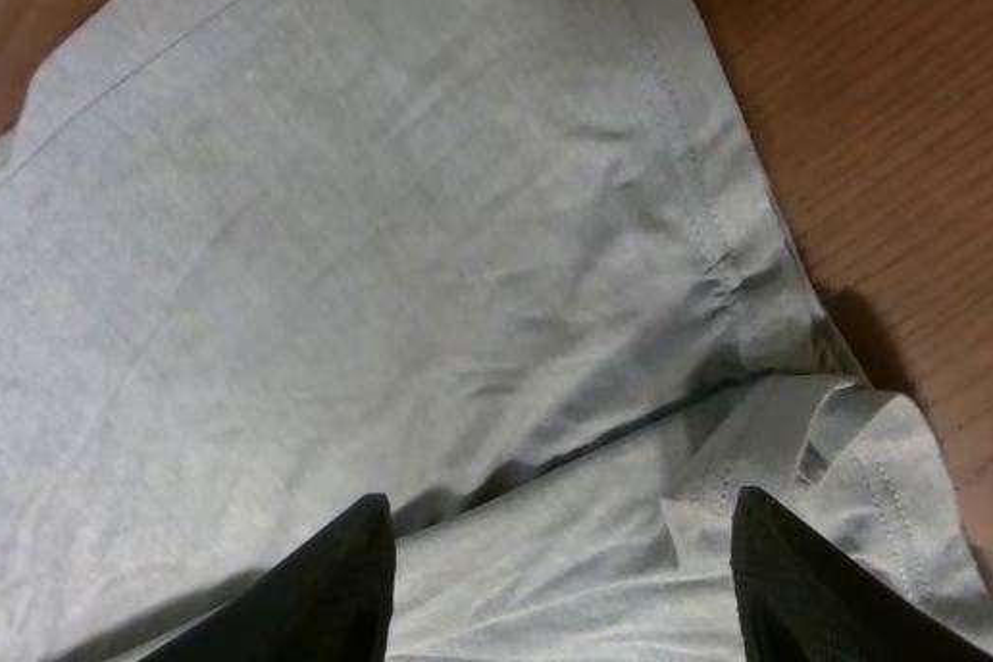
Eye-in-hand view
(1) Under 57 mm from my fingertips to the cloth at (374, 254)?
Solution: No.
